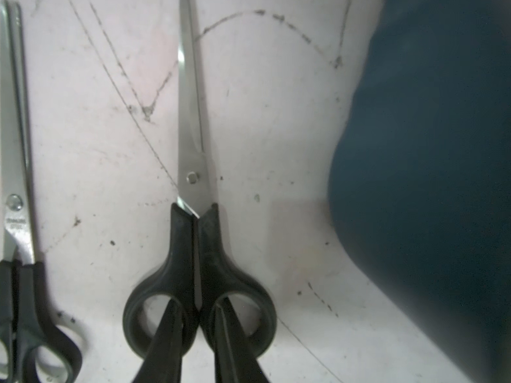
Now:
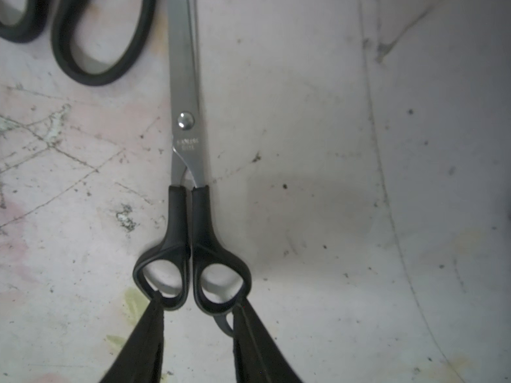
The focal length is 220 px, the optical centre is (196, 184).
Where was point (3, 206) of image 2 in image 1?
out of view
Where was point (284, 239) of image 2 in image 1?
[133, 295]
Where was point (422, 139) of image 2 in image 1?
[216, 175]
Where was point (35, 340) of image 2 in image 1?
out of view
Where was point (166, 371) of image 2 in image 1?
out of view
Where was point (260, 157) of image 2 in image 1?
[79, 220]
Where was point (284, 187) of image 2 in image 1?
[112, 243]
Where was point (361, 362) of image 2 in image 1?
out of view
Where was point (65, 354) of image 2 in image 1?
out of view
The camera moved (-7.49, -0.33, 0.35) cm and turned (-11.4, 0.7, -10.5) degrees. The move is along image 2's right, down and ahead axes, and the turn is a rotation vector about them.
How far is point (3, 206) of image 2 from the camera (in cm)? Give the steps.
In image 1: out of view, so can't triangulate
Depth by eye: about 10.2 cm
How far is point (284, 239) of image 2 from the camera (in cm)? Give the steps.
In image 1: (133, 295)
Lens distortion: small, but non-square pixels can throw off triangulation
Depth by eye: about 9.9 cm
